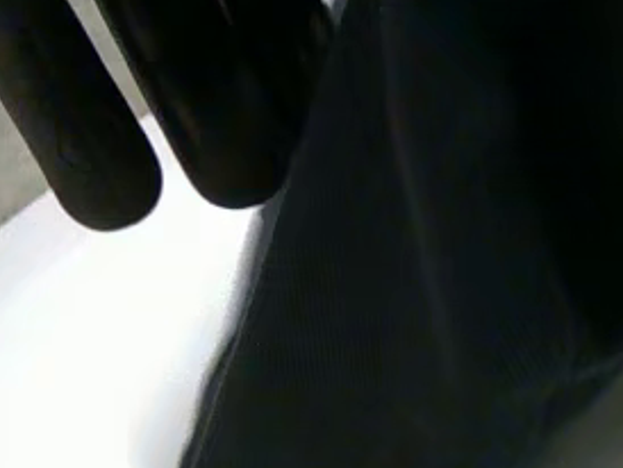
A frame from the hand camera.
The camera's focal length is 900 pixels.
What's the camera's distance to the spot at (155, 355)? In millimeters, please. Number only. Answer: 268
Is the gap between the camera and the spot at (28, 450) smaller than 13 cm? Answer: nope
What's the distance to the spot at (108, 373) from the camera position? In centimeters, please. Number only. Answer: 27.6
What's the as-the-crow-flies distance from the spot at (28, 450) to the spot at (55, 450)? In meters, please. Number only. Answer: 0.014
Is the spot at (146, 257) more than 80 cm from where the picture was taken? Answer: nope
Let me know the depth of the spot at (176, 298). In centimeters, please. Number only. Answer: 29.3
